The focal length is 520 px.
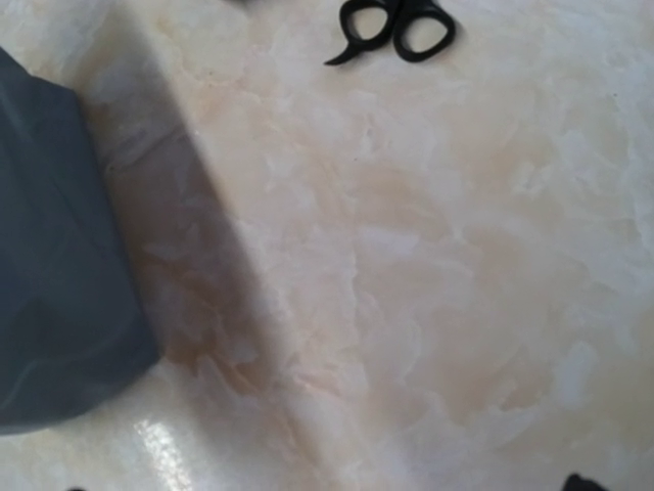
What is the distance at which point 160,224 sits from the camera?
0.224 m

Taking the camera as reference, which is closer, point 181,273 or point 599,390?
point 599,390

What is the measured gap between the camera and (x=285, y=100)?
0.231 metres

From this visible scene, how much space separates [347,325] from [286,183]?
0.065m

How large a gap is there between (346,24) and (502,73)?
0.076m

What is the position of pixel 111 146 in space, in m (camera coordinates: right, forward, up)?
(-0.102, 0.240, 0.048)

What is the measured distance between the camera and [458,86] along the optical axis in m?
0.220

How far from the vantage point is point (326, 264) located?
8.19 inches

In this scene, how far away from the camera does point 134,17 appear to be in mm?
260

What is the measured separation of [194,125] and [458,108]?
4.69 inches

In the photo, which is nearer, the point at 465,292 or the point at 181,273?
the point at 465,292

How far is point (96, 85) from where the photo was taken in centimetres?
25.2

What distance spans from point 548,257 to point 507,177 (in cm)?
3.7

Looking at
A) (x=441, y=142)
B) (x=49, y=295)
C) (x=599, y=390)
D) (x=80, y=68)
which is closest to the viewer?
(x=49, y=295)

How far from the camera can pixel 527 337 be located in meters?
0.189

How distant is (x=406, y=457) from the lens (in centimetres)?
18.4

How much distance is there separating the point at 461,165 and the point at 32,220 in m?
0.163

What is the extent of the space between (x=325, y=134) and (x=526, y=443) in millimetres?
149

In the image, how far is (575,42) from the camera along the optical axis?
0.217 meters

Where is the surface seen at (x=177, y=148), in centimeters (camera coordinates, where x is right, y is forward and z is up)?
(-6.7, 23.3, 4.5)

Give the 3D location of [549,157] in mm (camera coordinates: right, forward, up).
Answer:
(95, 205, 37)

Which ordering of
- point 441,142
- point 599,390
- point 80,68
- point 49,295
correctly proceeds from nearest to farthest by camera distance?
point 49,295, point 599,390, point 441,142, point 80,68

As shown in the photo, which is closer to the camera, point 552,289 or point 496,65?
point 552,289
